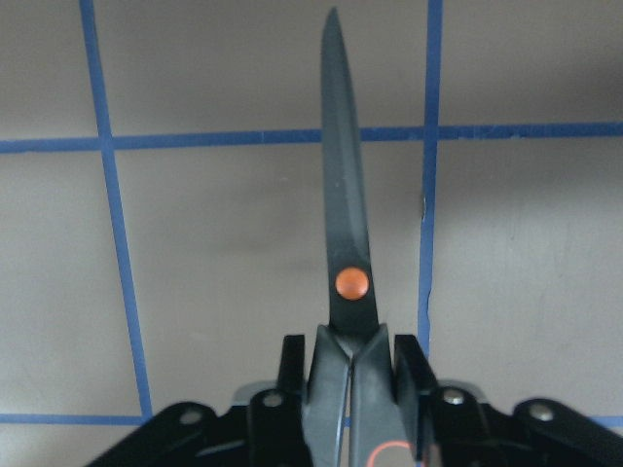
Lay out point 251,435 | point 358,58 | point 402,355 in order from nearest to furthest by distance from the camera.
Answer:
1. point 251,435
2. point 402,355
3. point 358,58

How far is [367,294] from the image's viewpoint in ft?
0.470

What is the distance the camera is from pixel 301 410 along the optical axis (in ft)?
0.421

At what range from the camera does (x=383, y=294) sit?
0.362m

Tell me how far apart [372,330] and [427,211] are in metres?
0.217

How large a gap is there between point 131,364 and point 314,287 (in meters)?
0.177

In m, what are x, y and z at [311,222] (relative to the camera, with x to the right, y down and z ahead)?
(-0.003, -0.008, 0.351)

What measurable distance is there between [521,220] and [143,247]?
29.7cm

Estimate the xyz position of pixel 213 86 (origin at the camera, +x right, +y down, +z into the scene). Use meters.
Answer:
(-0.075, -0.107, 0.330)

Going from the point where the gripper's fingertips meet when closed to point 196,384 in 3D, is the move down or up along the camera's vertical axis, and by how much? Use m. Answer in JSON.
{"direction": "down", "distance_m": 0.075}

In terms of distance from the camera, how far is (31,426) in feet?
1.356

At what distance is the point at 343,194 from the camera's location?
143mm

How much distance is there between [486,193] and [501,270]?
0.210 feet

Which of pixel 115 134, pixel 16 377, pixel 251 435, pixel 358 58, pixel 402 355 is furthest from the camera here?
pixel 16 377

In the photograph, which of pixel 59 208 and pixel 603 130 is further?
pixel 59 208

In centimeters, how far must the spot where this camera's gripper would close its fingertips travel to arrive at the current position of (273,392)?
5.2

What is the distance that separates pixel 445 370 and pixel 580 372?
110 mm

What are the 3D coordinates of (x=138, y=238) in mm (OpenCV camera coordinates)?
(-142, 5, 362)

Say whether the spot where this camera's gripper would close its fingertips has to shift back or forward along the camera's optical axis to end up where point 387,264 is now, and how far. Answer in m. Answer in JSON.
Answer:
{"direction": "forward", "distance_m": 0.195}

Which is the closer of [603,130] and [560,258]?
[603,130]

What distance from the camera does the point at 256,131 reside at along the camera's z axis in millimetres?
336

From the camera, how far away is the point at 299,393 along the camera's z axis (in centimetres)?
12.3

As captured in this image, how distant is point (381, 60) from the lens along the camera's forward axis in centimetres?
32.0

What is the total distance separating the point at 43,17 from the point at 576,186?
1.345 ft

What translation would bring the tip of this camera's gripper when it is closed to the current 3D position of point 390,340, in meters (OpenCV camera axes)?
(0.051, 0.031, 0.213)

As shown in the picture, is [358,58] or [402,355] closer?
[402,355]

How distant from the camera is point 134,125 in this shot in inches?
13.38
